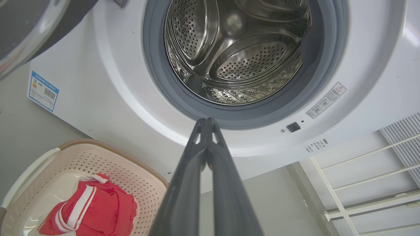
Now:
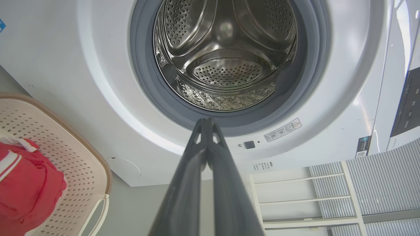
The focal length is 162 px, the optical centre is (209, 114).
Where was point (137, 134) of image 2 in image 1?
[181, 146]
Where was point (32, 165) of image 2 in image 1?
[106, 193]
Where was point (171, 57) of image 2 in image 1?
[192, 68]
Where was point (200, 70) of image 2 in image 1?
[223, 69]
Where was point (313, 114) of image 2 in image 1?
[355, 71]
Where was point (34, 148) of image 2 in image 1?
[106, 180]
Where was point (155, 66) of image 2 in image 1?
[178, 82]
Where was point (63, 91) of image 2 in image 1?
[113, 127]
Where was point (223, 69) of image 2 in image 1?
[245, 61]
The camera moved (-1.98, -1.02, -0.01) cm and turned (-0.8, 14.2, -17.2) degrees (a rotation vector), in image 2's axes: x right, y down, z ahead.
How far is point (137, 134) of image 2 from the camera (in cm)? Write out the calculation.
In image 1: (181, 146)
Lens distortion: small
Without the rotation = (181, 146) rotated by (0.8, -14.2, 17.2) degrees = (129, 129)
Shift in x = 129 - 137 = -8 px, too small to triangulate
Depth ≈ 39.4 cm
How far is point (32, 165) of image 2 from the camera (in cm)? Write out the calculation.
In image 1: (106, 193)
Lens distortion: too large to triangulate
Depth ≈ 27.2 cm
